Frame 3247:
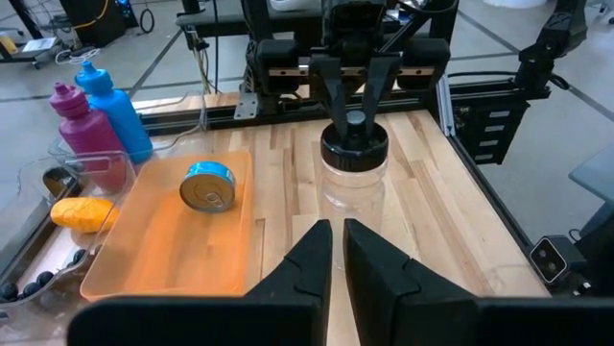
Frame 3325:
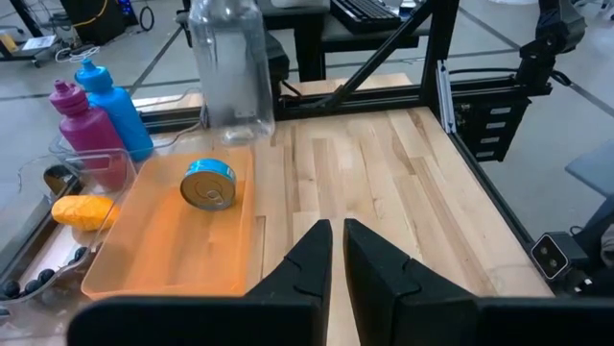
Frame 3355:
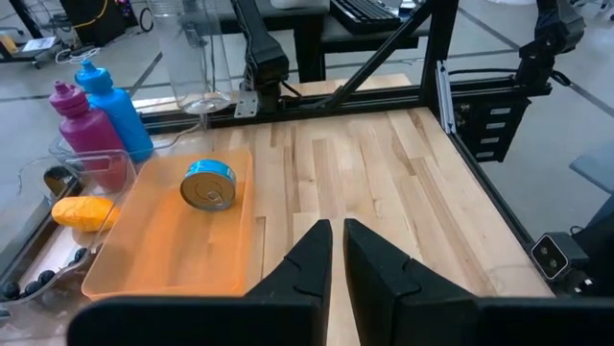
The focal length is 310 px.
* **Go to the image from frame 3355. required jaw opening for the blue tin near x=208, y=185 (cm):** 8.3
